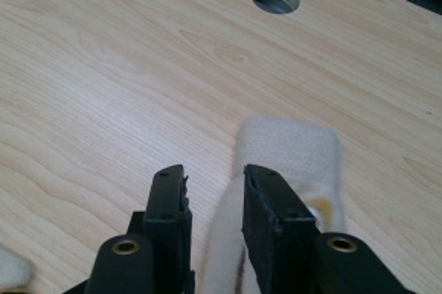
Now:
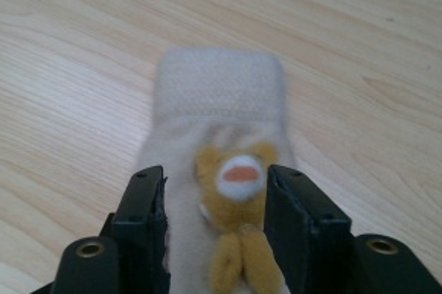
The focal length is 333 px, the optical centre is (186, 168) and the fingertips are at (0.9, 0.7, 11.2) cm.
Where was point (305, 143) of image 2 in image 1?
[352, 204]
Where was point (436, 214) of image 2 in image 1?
out of view
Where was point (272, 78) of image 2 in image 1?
[331, 150]
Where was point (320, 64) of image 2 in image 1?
[369, 142]
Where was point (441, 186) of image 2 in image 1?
out of view
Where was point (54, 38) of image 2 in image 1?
[160, 94]
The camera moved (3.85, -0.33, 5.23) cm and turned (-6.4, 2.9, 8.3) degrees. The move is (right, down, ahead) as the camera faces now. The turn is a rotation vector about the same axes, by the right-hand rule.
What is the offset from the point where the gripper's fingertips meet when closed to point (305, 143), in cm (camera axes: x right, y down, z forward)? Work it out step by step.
Same point in image 1: (352, 204)
Lens distortion: small
Without the rotation = (352, 204) rotated by (6.4, -2.9, -8.3) degrees = (332, 144)
Disparity in x = 332 - 305 = 27 px
Pixels from centre = 332 - 186 = 146 px
Depth = (focal length * move right - pixels from centre * move ahead) / disparity = (333 * 3.85 - 146 * 5.23) / 27 = (1282.05 - 763.58) / 27 = 518.47 / 27 = 19.2 cm
Right of the camera = (x - centre x) * depth / focal length = (305 - 186) * 19.2 / 333 = 6.9 cm
Down from the camera = (y - centre y) * depth / focal length = (143 - 168) * 19.2 / 333 = -1.4 cm
Offset = (right, down, depth) - fingertips = (6.9, -1.4, 19.2) - (0.9, 0.7, 11.2) = (6.0, -2.1, 8.0) cm
Between the fingers? no
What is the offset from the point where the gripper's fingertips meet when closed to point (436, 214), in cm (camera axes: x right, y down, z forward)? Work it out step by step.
Same point in image 1: out of view, so can't triangulate
Estimated depth: about 17.8 cm
Right of the camera = (x - centre x) * depth / focal length = (436 - 186) * 17.8 / 333 = 13.4 cm
Down from the camera = (y - centre y) * depth / focal length = (214 - 168) * 17.8 / 333 = 2.5 cm
Offset = (right, down, depth) - fingertips = (13.4, 2.5, 17.8) - (0.9, 0.7, 11.2) = (12.5, 1.8, 6.6) cm
Between the fingers? no
